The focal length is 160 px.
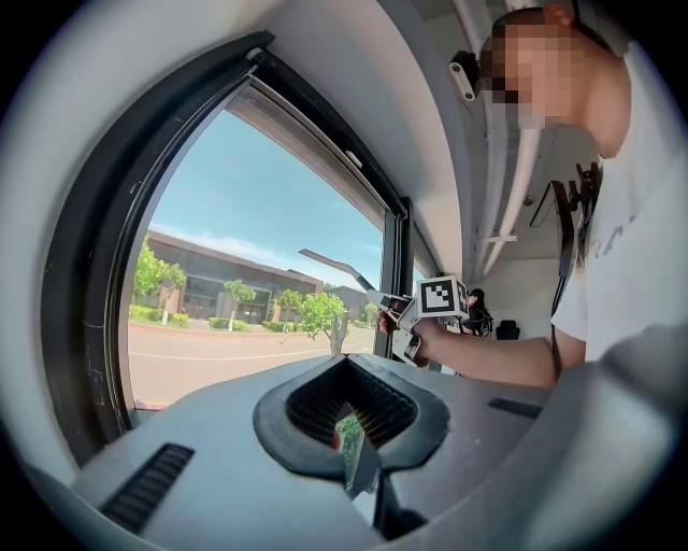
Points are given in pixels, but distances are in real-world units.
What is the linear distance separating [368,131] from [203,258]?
66.2 cm

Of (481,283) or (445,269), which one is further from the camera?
(481,283)

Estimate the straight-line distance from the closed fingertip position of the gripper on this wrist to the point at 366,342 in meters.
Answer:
0.61

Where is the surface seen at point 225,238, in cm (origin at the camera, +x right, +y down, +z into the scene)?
(-26.2, -7.9, 30.6)

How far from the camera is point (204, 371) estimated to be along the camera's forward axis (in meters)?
0.26

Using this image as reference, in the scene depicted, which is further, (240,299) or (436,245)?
(436,245)

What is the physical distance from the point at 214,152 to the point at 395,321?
1.876 feet

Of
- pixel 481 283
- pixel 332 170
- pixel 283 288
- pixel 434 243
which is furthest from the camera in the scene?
pixel 481 283

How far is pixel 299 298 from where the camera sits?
451mm

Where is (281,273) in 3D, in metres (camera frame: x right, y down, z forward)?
(-0.168, -0.001, 0.414)

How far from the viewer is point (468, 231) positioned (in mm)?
1422

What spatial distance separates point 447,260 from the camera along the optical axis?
5.439 feet

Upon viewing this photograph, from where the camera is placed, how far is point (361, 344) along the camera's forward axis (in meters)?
0.64

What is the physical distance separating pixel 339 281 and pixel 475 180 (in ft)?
3.64

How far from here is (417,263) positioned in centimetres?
135.7

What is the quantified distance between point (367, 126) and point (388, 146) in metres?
0.12

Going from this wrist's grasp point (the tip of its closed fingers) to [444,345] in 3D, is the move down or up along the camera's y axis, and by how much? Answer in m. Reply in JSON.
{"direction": "down", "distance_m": 0.071}

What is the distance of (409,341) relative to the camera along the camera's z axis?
0.26m

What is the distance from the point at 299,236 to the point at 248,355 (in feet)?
1.12

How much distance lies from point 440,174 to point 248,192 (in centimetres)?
76.5

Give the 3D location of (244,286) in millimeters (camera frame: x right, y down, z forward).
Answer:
(-231, 29, 341)

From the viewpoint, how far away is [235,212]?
1.049ft

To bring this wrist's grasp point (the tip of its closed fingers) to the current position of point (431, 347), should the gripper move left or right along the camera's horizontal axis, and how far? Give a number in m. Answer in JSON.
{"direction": "right", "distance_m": 0.144}

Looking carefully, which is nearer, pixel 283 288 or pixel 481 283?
pixel 283 288

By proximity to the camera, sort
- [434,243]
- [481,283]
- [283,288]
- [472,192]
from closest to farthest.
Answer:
[283,288] < [472,192] < [434,243] < [481,283]

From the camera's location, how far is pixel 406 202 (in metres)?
0.81

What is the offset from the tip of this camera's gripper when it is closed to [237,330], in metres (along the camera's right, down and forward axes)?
(-0.253, 0.075, 0.210)
